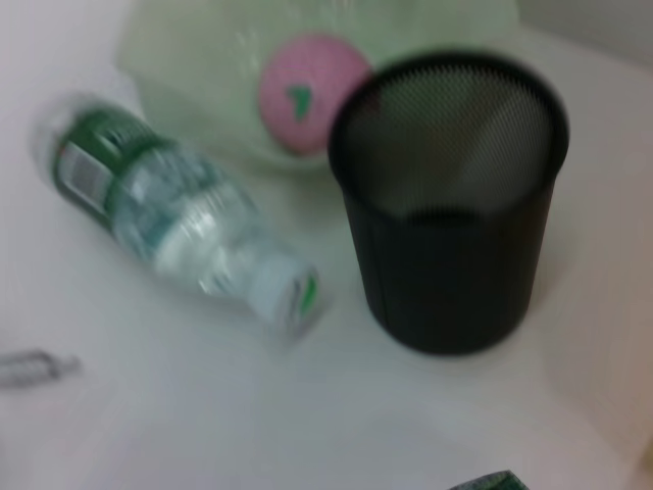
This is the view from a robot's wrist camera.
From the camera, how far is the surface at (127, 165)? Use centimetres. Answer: I'd estimate 29.3 centimetres.
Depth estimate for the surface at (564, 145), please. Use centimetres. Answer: Its depth is about 20.5 centimetres.
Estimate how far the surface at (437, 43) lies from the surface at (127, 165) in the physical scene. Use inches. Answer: About 7.7 inches, straight-line.
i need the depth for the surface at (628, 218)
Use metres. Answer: It's about 0.305 metres away.
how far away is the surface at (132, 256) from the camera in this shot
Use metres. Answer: Roughly 0.343 metres.
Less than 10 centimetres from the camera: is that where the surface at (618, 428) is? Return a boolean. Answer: False
